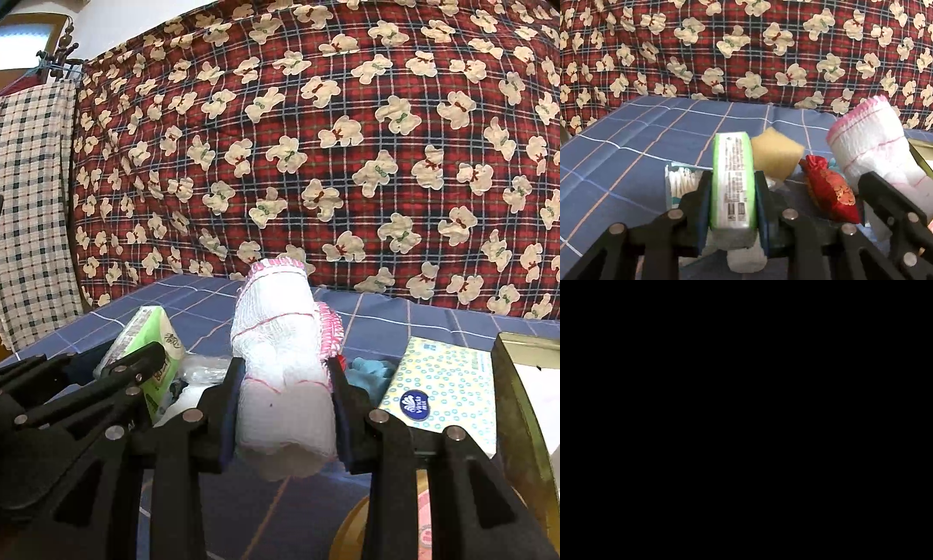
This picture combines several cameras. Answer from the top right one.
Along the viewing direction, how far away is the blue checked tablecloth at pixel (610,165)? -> 24.7 centimetres
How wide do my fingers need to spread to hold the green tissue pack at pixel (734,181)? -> 2.3 centimetres
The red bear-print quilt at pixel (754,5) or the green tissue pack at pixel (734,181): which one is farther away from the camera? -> the red bear-print quilt
